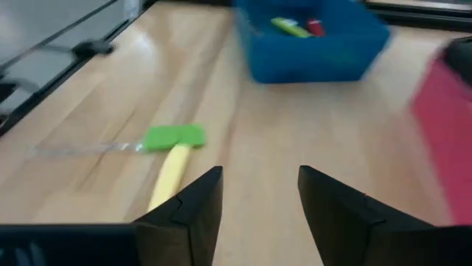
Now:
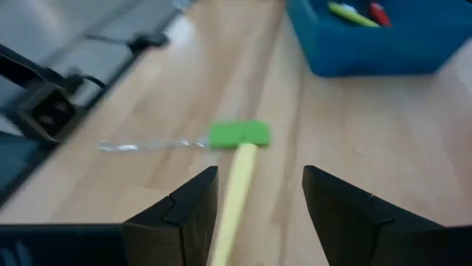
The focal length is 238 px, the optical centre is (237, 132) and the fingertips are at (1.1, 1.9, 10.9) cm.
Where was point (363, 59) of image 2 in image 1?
[296, 66]
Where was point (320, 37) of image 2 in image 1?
[254, 46]
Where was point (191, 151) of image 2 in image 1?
[124, 154]
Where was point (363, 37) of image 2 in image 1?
[296, 47]
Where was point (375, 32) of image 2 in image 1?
[306, 42]
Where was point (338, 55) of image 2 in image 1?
[273, 63]
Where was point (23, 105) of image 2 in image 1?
out of view
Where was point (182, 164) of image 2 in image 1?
[115, 167]
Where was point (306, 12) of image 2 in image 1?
[247, 24]
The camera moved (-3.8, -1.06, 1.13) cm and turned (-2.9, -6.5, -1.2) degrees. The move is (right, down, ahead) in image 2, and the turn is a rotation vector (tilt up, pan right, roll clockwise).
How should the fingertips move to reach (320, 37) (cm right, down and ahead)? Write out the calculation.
In image 1: (254, 46)
Lens distortion: small
With the camera's turn undone = (254, 46) rotated by (2.9, 6.5, 1.2) degrees = (284, 31)
Disparity in x = 284 - 320 = -36 px
Pixels from centre = 284 - 237 = 47 px
Depth = (focal length × move right - pixels from centre × move ahead) / disparity = (238 × (-3.8) - 47 × 1.13) / (-36) = (-904.4 - 53.11) / (-36) = -957.51 / (-36) = 26.6 cm
Right of the camera ≈ 9.4 cm
Down from the camera ≈ -10.8 cm
From the fingertips = (right, down, depth) - fingertips = (9.4, -10.8, 26.6) - (1.1, 1.9, 10.9) = (8.3, -12.7, 15.7) cm
Is that point where the fingertips would close? no
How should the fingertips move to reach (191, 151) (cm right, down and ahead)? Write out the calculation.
In image 1: (124, 154)
Lens distortion: small
With the camera's turn undone = (124, 154) rotated by (2.9, 6.5, 1.2) degrees = (156, 139)
Disparity in x = 156 - 191 = -35 px
Pixels from centre = 156 - 237 = -81 px
Depth = (focal length × move right - pixels from centre × move ahead) / disparity = (238 × (-3.8) - (-81) × 1.13) / (-35) = (-904.4 - (-91.53)) / (-35) = -812.87 / (-35) = 23.2 cm
Right of the camera = (x - centre x) × depth / focal length = (191 - 237) × 23.2 / 238 = -4.5 cm
Down from the camera = (y - centre y) × depth / focal length = (151 - 132) × 23.2 / 238 = 1.9 cm
From the fingertips = (right, down, depth) - fingertips = (-4.5, 1.9, 23.2) - (1.1, 1.9, 10.9) = (-5.6, 0.0, 12.3) cm
Is that point where the fingertips would close? no
